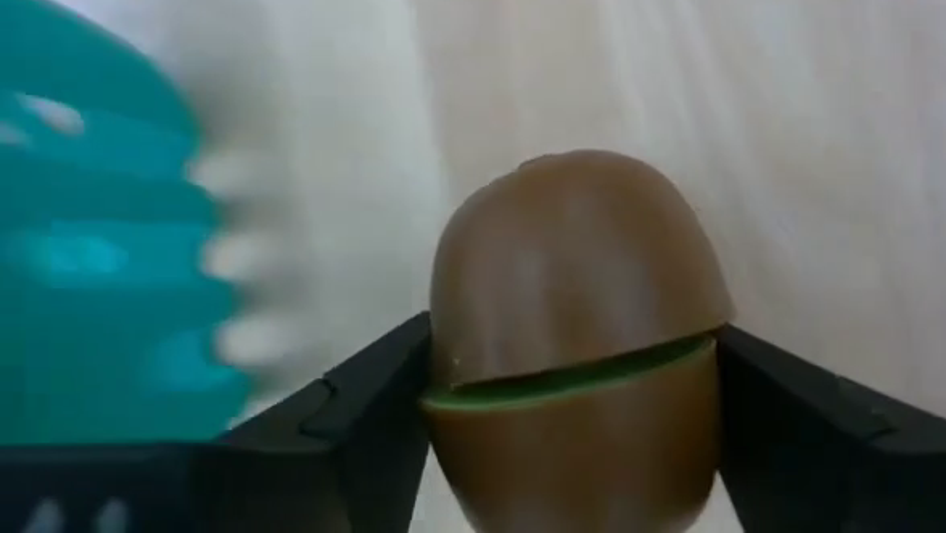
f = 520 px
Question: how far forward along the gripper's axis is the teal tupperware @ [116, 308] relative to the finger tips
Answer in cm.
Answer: The teal tupperware @ [116, 308] is 0.7 centimetres ahead.

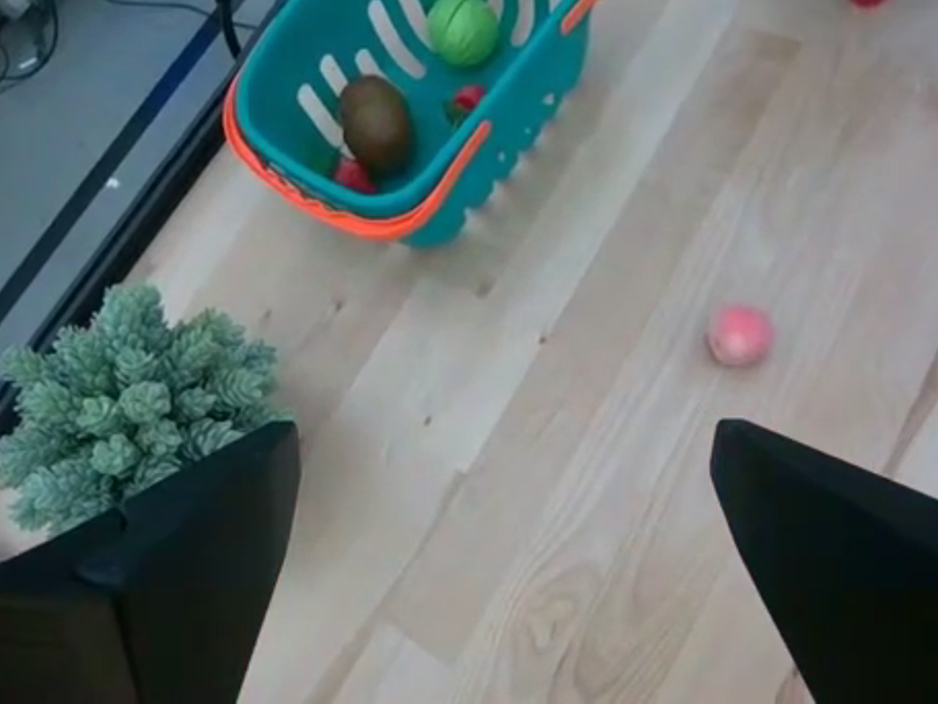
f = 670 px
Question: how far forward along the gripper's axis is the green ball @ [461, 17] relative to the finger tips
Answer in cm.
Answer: The green ball @ [461, 17] is 39.8 centimetres ahead.

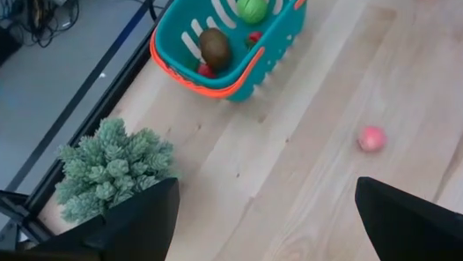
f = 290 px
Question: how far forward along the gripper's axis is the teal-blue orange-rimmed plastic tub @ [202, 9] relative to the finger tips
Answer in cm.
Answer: The teal-blue orange-rimmed plastic tub @ [202, 9] is 38.8 centimetres ahead.

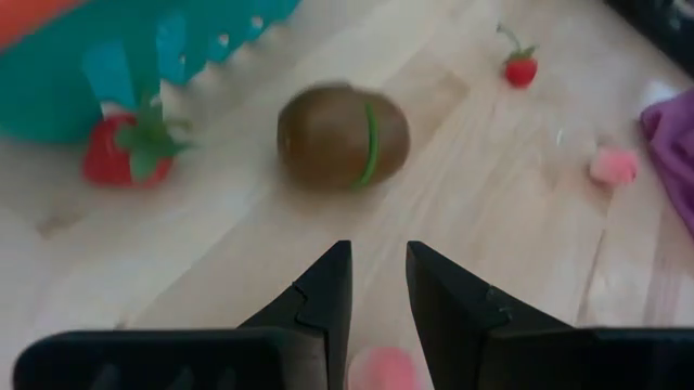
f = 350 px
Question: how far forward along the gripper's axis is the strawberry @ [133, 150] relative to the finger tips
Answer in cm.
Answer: The strawberry @ [133, 150] is 3.9 centimetres ahead.

